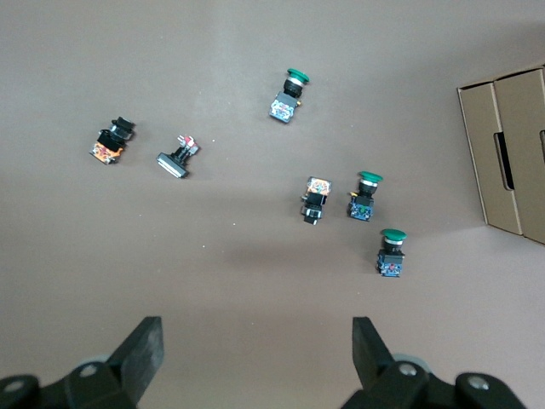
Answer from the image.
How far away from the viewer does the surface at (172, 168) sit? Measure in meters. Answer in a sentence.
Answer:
From where the picture was taken, the surface at (172, 168) is about 0.523m away.
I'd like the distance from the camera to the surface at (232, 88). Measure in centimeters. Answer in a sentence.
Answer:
Seen from the camera, the surface at (232, 88) lies at a depth of 52.6cm.
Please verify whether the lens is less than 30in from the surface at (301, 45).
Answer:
yes
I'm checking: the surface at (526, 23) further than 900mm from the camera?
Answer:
no
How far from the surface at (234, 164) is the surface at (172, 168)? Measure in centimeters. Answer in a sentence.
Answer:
A straight line from the surface at (172, 168) to the surface at (234, 164) would be 9.9cm long.
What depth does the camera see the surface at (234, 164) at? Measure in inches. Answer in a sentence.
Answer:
The depth of the surface at (234, 164) is 21.6in.
